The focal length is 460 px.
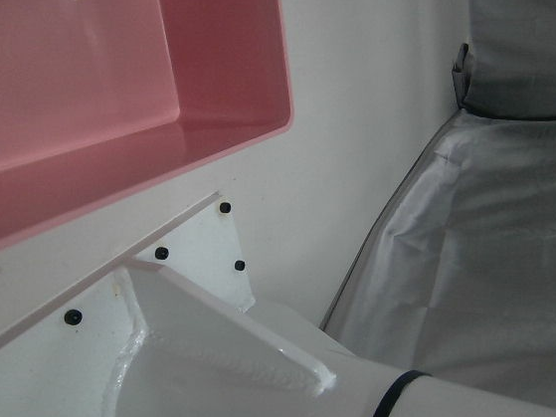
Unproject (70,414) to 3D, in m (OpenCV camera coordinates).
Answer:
(-0.134, 0.133, 0.291)

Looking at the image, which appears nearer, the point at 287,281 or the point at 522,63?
the point at 287,281

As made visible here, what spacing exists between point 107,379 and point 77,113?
0.590 feet

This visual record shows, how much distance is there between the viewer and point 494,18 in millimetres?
1179

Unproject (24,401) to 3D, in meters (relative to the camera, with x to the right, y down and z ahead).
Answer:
(-0.149, 0.114, 0.265)

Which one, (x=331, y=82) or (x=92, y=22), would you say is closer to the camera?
(x=92, y=22)

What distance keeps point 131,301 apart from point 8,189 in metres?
0.13

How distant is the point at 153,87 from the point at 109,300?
15.7 centimetres

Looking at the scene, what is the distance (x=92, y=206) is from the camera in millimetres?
195

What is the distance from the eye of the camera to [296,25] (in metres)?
0.51

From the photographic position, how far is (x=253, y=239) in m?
0.46

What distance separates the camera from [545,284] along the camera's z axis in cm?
64.2

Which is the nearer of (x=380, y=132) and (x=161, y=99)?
(x=161, y=99)

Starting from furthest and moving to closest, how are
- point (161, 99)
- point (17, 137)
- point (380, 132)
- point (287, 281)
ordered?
point (380, 132) → point (287, 281) → point (161, 99) → point (17, 137)

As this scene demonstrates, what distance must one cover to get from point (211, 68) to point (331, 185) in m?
0.30

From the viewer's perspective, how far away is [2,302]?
257 millimetres

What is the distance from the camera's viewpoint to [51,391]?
0.28m

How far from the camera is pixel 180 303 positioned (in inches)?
11.81

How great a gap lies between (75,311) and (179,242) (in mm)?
97

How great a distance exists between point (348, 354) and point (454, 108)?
3.170 ft

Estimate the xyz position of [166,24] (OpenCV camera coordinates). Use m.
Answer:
(-0.083, -0.136, 0.339)

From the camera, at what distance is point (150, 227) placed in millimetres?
346

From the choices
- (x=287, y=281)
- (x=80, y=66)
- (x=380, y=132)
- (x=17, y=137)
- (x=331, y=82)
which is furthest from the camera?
(x=380, y=132)
